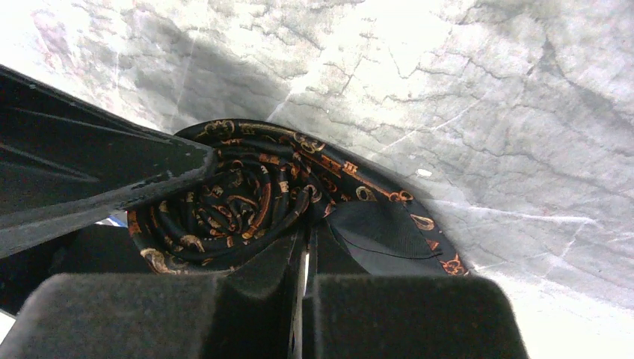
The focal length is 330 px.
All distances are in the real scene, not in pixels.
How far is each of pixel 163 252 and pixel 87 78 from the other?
13.0 cm

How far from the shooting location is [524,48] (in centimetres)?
7.0

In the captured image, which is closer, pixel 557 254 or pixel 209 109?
pixel 557 254

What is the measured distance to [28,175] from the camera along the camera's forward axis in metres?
0.10

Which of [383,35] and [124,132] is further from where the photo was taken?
[124,132]

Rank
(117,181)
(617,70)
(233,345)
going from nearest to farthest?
(233,345), (617,70), (117,181)

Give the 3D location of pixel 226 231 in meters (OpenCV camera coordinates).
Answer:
(-0.038, 0.021, 0.128)

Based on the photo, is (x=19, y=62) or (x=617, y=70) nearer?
(x=617, y=70)

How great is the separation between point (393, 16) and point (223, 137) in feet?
0.27

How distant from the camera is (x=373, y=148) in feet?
0.36

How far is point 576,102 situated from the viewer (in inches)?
2.81

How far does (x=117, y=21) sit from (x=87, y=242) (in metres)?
0.11

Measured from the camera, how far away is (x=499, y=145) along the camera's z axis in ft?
0.29

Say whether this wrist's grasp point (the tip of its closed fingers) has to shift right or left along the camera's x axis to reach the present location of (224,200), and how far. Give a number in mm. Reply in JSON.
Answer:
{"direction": "left", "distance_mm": 34}

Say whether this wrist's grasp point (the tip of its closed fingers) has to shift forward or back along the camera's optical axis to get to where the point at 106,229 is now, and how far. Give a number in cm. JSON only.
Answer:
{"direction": "forward", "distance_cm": 2.5}

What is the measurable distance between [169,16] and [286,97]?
0.173 ft

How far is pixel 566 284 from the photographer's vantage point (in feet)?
0.36

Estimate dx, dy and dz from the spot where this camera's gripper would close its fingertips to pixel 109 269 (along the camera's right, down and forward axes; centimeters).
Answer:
(-10.3, 2.8, 1.5)

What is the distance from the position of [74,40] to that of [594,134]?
21.7 centimetres

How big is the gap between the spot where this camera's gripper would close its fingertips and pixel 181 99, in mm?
81

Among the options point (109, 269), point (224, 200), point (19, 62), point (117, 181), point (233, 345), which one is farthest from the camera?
point (19, 62)

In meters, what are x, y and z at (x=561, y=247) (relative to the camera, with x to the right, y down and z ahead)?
(0.074, 0.021, 0.100)

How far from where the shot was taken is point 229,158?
132 mm

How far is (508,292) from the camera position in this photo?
127 mm

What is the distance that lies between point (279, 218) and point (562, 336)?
12.2 cm

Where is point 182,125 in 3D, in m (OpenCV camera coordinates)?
(-0.071, -0.027, 0.165)

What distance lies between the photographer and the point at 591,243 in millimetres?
93
